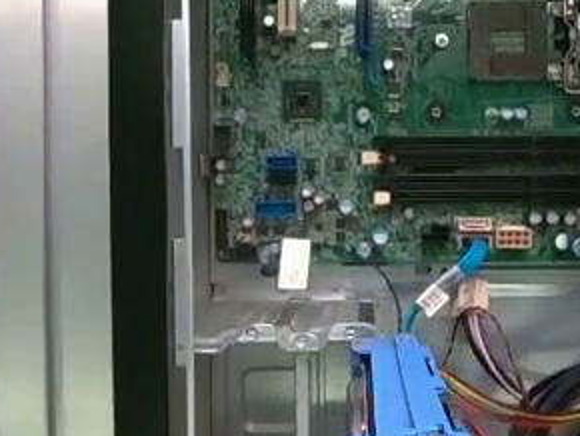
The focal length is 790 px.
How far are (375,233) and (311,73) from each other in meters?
0.093

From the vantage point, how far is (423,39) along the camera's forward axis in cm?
41.9

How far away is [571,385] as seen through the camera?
14.77 inches

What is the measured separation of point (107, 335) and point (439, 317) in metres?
0.188

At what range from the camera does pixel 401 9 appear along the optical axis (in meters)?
0.420

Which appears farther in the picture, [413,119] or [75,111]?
[75,111]

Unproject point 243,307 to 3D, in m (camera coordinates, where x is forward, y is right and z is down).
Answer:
(0.408, -0.023, 0.045)

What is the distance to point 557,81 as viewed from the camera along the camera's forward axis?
411 mm

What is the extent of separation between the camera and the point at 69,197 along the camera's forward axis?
1.509 feet

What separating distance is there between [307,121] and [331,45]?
1.69 inches

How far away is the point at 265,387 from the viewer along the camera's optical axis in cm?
44.7

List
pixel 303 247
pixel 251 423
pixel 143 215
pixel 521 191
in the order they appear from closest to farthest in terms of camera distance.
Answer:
1. pixel 143 215
2. pixel 303 247
3. pixel 521 191
4. pixel 251 423

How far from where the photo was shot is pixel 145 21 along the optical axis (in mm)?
274

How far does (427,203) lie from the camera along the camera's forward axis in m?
0.417

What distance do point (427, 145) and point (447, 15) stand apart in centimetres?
7.1

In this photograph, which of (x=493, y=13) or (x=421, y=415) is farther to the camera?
(x=493, y=13)

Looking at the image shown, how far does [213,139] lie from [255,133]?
0.89 inches

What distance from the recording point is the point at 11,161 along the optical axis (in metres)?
0.462

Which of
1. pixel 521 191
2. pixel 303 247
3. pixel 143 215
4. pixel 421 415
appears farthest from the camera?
pixel 521 191

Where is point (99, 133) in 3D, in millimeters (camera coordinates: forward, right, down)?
(457, -107, -48)

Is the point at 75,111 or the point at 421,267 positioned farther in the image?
the point at 75,111

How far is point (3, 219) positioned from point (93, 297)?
0.222 ft

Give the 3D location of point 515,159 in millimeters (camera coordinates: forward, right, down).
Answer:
(410, 119, -31)
